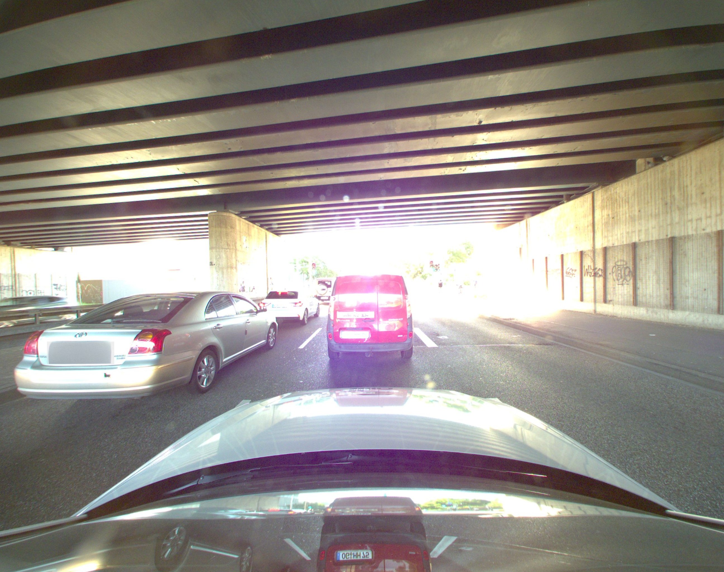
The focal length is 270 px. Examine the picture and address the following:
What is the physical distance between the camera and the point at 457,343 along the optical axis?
22.6 feet

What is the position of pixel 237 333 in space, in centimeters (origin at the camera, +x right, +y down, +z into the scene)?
(-230, 87, 482)

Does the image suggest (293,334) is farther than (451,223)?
No

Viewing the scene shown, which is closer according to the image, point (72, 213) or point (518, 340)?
point (518, 340)

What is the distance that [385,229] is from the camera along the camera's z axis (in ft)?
62.4

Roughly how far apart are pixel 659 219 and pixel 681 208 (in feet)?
1.91

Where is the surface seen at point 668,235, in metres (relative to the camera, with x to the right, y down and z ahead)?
(8.52, -1.37, 7.65)

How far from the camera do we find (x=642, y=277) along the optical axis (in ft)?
27.7

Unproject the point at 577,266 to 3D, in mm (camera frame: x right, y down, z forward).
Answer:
(8590, -713, 11060)

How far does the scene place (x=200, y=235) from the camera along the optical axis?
2013cm

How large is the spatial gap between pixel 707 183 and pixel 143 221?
883 inches

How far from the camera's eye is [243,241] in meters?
13.7

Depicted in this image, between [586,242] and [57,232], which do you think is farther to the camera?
[57,232]

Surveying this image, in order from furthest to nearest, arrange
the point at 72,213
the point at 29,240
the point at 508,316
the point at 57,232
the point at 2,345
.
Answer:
the point at 29,240 → the point at 57,232 → the point at 72,213 → the point at 508,316 → the point at 2,345

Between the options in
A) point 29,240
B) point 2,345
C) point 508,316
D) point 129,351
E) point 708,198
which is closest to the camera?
point 129,351

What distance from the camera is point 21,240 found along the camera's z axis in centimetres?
2026

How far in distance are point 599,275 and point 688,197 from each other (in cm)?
348

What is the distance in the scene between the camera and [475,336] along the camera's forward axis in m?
7.70

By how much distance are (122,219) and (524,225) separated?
2140 centimetres

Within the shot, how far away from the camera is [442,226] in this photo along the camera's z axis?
18514 mm

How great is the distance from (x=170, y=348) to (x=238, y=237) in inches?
437

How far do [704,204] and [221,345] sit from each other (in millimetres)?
11452

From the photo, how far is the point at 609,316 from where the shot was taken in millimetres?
9216
